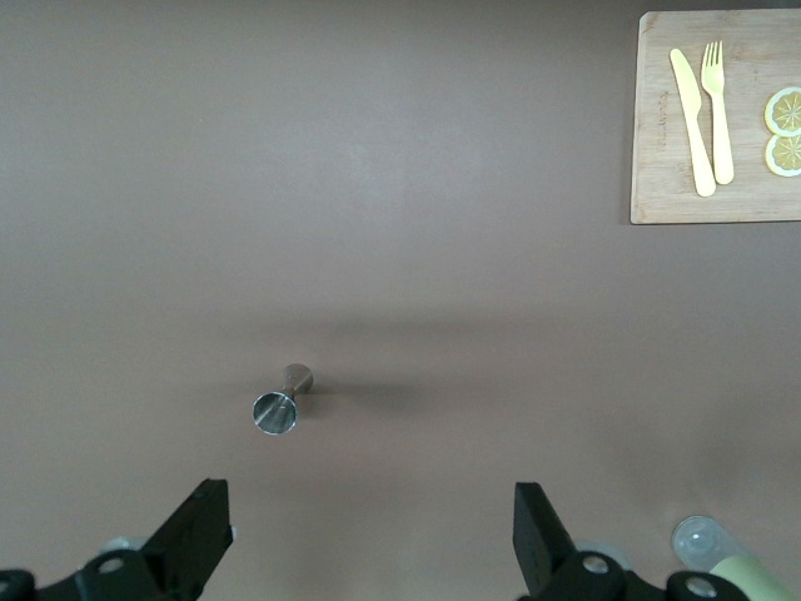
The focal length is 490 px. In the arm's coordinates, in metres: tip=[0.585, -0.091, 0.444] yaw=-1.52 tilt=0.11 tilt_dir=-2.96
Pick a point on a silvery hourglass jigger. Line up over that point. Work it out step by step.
Silvery hourglass jigger: at (282, 403)
Where the gripper would land: (391, 284)
Offset right in the image ≈ -0.120 m
Offset up in the image ≈ -0.111 m
Image right, in the arm's axes = (cos(yaw), sin(yaw)) = (cos(-1.52), sin(-1.52)) = (0.051, -0.999)
Image up, in the arm's axes = (-sin(yaw), cos(yaw)) = (0.999, 0.051)
Move = offset right * image right + offset up * image up = -0.120 * (0.051, -0.999) + (-0.111) * (0.999, 0.051) = (-0.117, 0.114) m
Target = tip + move = (0.585, -0.091) + (-0.117, 0.114) = (0.468, 0.023) m
Length of the move = sqrt((-0.117)^2 + 0.114^2) = 0.163 m
Already lined up (within 0.02 m)? 0.163 >= 0.02, so no
